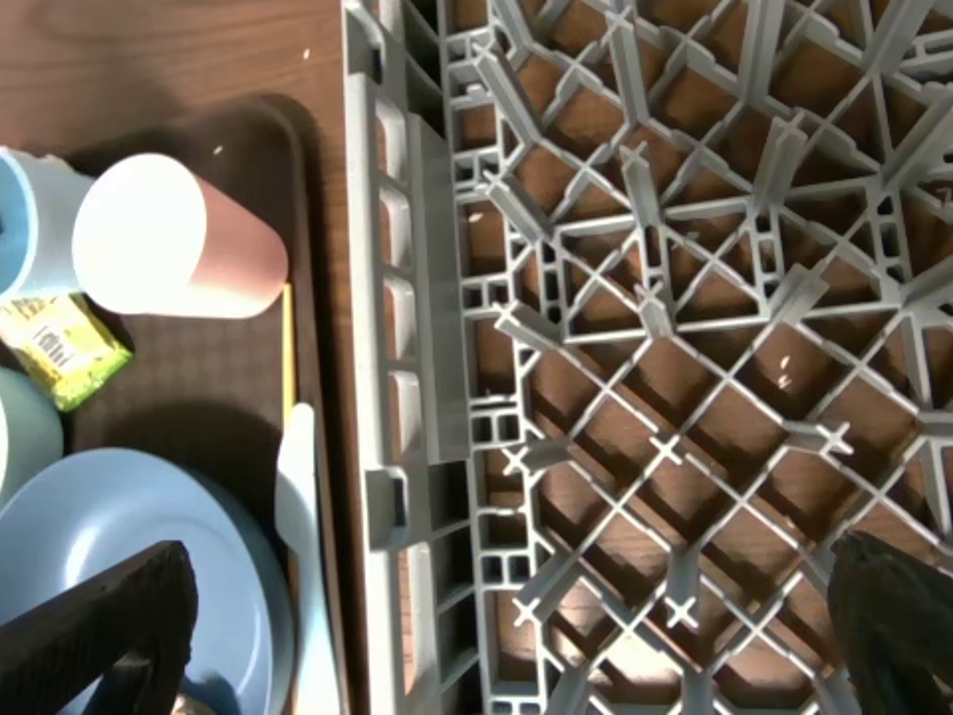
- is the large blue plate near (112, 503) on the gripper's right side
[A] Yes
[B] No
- B
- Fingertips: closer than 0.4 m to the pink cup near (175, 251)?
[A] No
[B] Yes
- B
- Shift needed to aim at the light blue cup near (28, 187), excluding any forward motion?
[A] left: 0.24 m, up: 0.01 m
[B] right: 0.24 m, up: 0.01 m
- A
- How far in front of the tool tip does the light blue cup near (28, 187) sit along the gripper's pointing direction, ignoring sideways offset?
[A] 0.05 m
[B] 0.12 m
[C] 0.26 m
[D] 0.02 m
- C
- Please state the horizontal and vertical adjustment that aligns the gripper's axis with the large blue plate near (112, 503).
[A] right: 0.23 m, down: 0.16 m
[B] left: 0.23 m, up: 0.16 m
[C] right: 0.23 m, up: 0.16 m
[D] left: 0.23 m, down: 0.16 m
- D
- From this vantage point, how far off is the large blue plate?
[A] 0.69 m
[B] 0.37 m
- B
